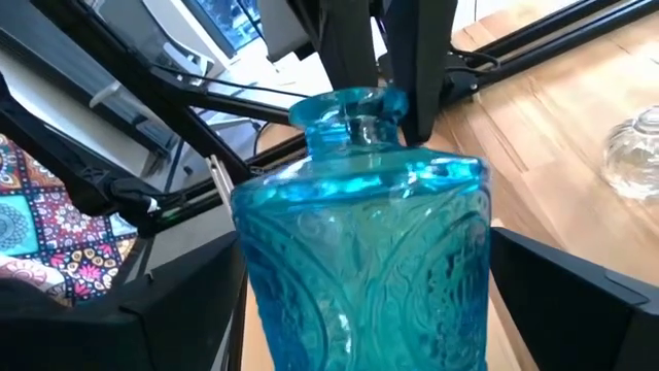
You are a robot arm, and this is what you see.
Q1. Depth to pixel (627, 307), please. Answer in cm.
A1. About 6.0 cm

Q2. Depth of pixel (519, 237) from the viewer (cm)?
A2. About 9.7 cm

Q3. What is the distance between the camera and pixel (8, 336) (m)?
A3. About 0.037 m

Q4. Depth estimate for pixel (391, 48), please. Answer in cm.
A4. About 10.6 cm

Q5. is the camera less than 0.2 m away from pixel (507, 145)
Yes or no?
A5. No

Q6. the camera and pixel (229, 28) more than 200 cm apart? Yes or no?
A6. Yes

